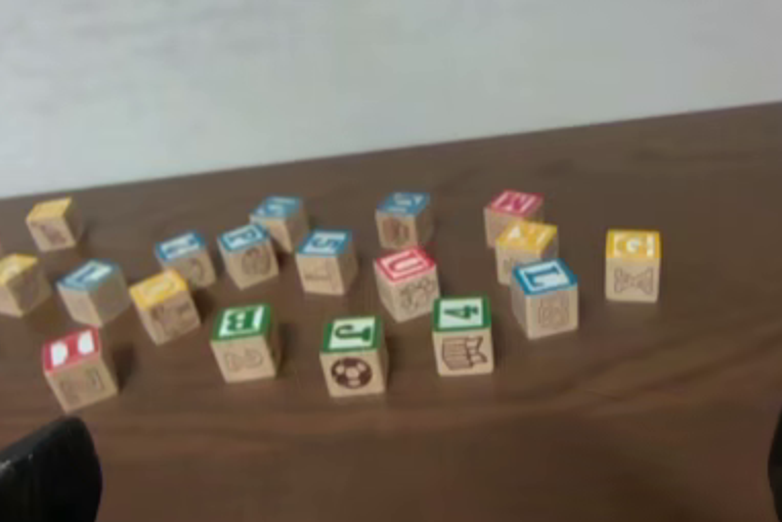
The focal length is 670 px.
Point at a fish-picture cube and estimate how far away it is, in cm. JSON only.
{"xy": [406, 267], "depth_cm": 39.6}
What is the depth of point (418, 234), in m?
0.458
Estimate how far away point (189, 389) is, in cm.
37.1
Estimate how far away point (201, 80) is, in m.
0.593
